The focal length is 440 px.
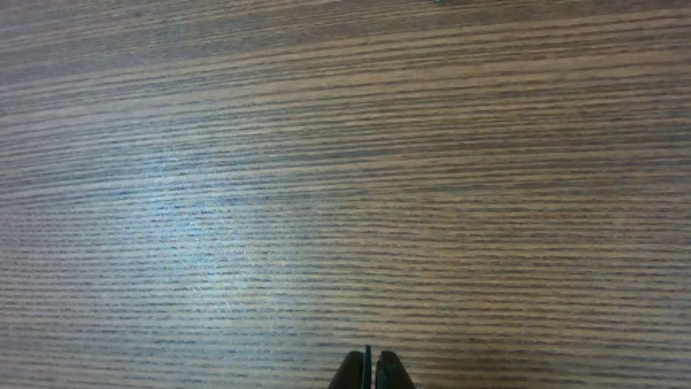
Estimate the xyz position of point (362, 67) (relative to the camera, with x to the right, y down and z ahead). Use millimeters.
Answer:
(6, -40, 140)

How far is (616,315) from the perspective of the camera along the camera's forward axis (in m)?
0.107

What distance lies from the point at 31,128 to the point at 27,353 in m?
0.082

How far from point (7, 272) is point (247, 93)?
4.23 inches

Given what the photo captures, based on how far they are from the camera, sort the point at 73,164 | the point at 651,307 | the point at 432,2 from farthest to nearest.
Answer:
the point at 73,164 → the point at 432,2 → the point at 651,307

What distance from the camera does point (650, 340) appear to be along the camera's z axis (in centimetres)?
10.4

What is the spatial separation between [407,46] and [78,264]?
0.132 meters

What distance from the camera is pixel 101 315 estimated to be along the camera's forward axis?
5.77 inches

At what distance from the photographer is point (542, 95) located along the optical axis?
0.124m

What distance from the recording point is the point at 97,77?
0.167 meters

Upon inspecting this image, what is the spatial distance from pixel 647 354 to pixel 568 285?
0.025 m

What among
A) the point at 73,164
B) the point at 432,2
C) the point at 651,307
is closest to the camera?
the point at 651,307

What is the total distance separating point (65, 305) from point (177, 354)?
0.153 ft

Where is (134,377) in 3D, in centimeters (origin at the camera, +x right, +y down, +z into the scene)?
(-6.6, 5.8, 13.9)

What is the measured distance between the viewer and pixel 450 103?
0.130 metres

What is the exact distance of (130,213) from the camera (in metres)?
0.152

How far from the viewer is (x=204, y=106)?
152 millimetres

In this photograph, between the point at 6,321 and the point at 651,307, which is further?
the point at 6,321

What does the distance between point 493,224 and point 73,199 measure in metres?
0.143

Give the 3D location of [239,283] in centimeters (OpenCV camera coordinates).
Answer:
(-3.3, 2.8, 13.6)

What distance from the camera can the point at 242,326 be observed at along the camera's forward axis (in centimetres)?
13.3

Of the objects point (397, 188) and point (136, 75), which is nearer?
point (397, 188)
